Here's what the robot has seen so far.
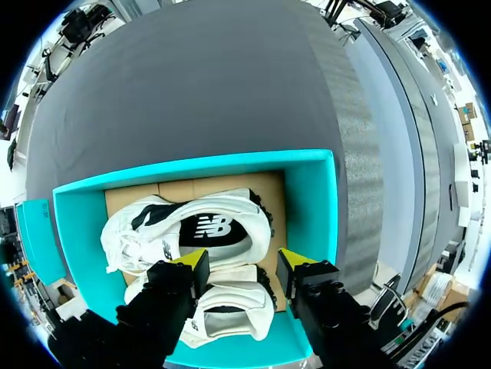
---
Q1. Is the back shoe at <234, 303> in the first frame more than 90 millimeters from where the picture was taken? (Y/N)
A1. Y

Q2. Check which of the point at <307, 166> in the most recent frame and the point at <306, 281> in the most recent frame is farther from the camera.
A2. the point at <307, 166> in the most recent frame

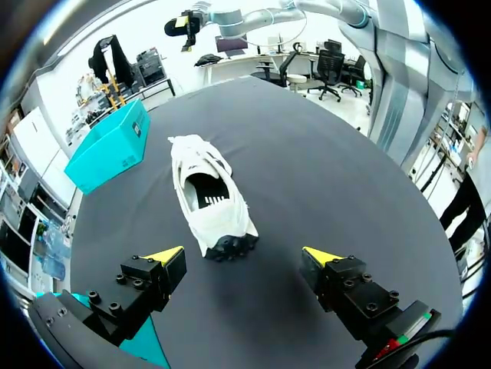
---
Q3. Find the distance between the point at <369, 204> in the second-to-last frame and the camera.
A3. around 272 millimeters

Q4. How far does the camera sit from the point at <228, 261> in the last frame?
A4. around 227 millimeters

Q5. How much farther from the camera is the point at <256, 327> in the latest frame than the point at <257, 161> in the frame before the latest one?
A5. 41 millimeters

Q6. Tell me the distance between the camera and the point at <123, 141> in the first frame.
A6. around 247 millimeters

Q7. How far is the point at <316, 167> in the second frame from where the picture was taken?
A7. around 325 millimeters

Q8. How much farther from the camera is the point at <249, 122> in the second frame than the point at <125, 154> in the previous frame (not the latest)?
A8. 220 millimeters

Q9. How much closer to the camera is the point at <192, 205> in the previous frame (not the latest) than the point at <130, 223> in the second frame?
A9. 119 millimeters

